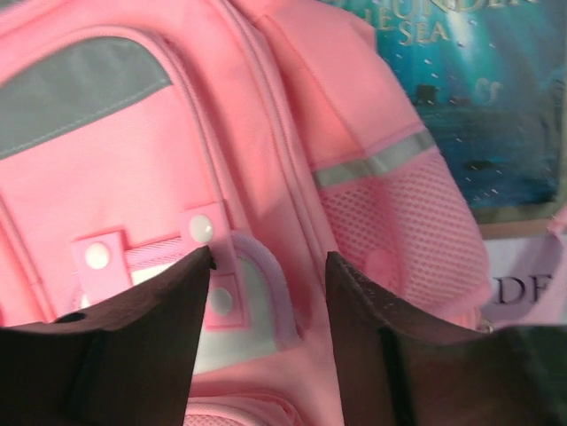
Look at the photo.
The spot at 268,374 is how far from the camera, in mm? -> 156
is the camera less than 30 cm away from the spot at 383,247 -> yes
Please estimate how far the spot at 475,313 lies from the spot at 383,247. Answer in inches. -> 2.3
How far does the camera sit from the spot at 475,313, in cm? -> 16.6
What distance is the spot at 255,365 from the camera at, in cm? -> 15.7
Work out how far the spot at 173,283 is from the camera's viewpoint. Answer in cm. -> 10.1
